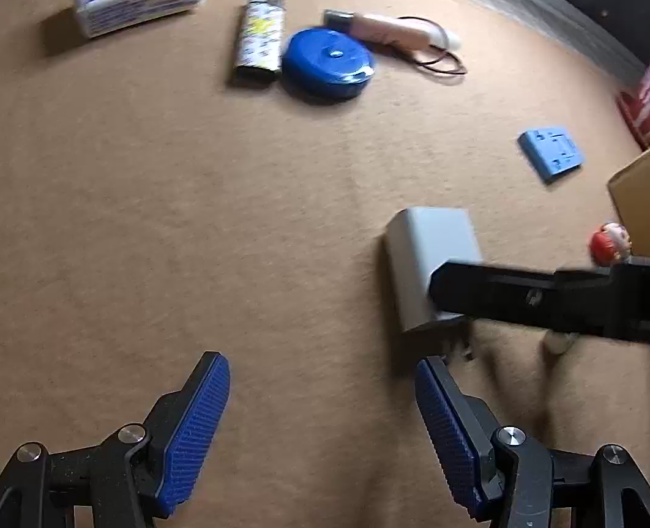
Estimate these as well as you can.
point [259, 377] depth from viewpoint: 12.8 cm
point [325, 278] camera depth: 14.9 cm
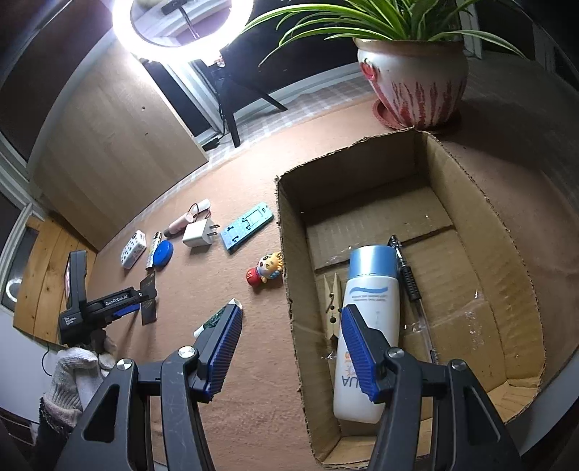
point [345, 295] depth from viewpoint: 17.9 cm
point [312, 228] camera depth: 24.7 cm
